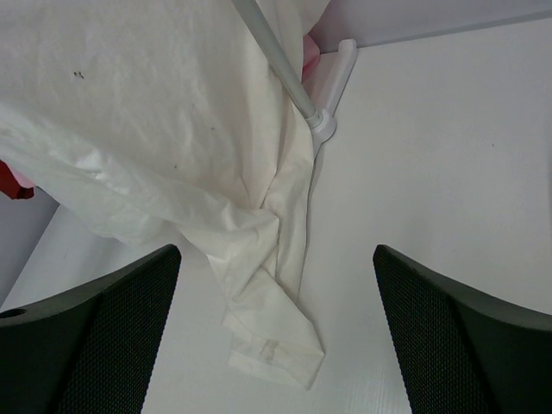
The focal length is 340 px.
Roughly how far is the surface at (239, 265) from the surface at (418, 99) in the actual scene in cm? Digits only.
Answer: 36.6
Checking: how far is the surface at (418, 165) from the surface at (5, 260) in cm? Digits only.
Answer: 86.1
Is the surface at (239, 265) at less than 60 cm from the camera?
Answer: Yes
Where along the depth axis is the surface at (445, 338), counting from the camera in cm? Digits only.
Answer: 8.6
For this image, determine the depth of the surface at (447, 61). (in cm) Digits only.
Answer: 52.3
